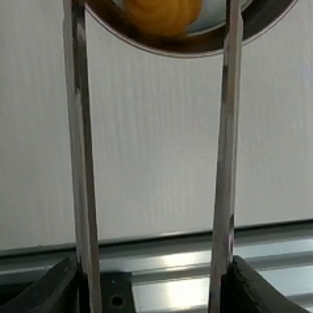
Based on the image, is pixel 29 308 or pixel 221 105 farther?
pixel 221 105

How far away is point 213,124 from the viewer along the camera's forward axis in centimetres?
30.2

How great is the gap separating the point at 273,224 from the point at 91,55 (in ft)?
0.489

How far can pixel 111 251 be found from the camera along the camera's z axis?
320 mm

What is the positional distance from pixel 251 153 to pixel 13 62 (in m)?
0.146

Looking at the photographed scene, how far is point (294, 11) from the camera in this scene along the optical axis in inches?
11.39

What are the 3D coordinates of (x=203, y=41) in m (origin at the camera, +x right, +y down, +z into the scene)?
(0.024, -0.060, 0.276)

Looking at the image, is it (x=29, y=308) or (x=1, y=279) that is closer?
(x=29, y=308)

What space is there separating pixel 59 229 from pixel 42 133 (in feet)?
0.198

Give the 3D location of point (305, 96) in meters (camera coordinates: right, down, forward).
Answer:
(0.086, -0.034, 0.300)

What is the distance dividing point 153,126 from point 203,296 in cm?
11.6

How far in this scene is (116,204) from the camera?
0.312 meters

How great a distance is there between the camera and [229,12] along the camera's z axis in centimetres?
27.8

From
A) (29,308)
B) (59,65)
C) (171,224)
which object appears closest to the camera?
(29,308)

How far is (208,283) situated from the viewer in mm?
325

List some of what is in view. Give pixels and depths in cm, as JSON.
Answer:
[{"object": "orange swirl cookie", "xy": [162, 1], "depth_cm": 26.7}]

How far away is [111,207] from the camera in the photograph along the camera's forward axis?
1.026 feet

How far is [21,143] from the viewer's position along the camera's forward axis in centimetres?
30.3
